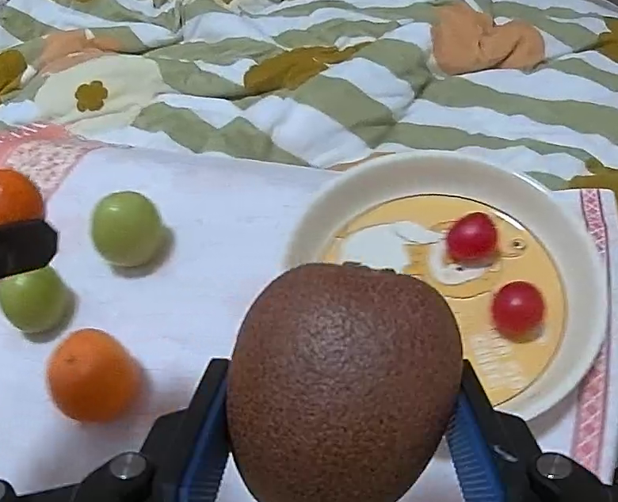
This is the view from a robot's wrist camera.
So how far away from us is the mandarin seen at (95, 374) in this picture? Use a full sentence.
The mandarin seen at (95, 374) lies at roughly 25.0 centimetres from the camera.
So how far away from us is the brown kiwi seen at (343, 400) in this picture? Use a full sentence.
The brown kiwi seen at (343, 400) lies at roughly 8.9 centimetres from the camera.
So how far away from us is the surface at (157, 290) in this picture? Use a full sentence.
The surface at (157, 290) lies at roughly 33.0 centimetres from the camera.
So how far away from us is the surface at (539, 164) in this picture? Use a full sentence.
The surface at (539, 164) lies at roughly 53.7 centimetres from the camera.
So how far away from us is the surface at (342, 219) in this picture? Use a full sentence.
The surface at (342, 219) lies at roughly 33.3 centimetres from the camera.
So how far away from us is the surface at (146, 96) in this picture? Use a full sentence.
The surface at (146, 96) lies at roughly 80.7 centimetres from the camera.
